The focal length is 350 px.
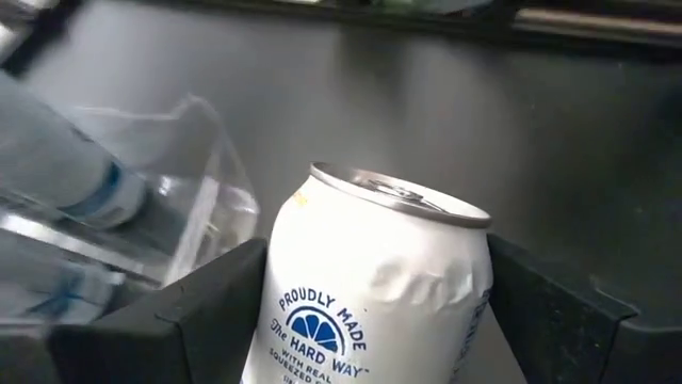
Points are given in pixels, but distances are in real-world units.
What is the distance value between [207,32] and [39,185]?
0.782 feet

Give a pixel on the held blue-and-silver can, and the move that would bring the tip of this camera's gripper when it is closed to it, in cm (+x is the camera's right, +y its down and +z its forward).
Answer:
[372, 293], offset (-0.4, 0.3, -3.3)

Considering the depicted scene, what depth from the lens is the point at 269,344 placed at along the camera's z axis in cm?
8.7

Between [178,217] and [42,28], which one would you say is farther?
[42,28]

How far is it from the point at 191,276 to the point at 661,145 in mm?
352

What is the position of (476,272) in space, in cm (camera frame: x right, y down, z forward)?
(3.3, 1.9, 8.6)

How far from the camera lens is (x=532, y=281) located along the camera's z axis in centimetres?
7.7

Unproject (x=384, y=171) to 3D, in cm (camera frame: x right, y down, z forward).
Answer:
(3.3, -2.0, 28.5)

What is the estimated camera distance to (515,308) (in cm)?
8.4

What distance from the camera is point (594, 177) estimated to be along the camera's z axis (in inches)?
10.46

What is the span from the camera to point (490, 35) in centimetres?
33.7

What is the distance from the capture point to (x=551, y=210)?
0.847ft

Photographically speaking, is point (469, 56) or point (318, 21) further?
point (318, 21)

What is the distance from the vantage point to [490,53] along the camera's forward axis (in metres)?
0.33

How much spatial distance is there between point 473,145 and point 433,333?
23.8 centimetres

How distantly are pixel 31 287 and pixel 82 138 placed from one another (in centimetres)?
10.7

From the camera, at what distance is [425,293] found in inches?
3.09

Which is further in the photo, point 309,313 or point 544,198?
point 544,198
